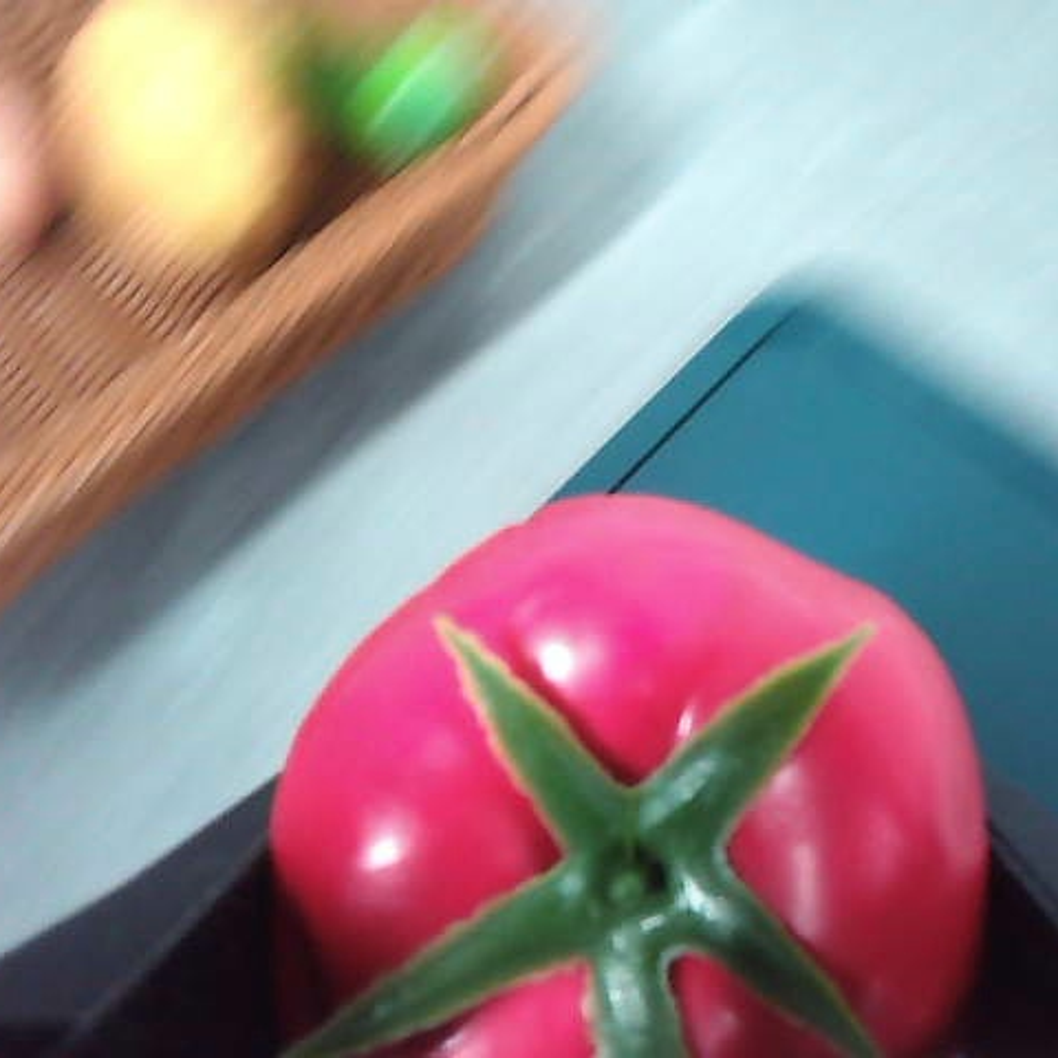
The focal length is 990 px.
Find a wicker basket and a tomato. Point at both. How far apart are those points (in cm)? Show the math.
Wicker basket: pixel (62, 380), depth ≈ 31.5 cm
Tomato: pixel (640, 616), depth ≈ 8.3 cm
Gap across the image ≈ 18.5 cm
Depth gap = 31.5 - 8.3 = 23.2 cm
Total distance = sqrt(gap across the image^2 + depth gap^2) = sqrt(18.5^2 + 23.2^2) = 29.7 cm
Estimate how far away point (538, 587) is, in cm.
8.8
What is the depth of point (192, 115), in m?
0.279
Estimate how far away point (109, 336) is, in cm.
32.2
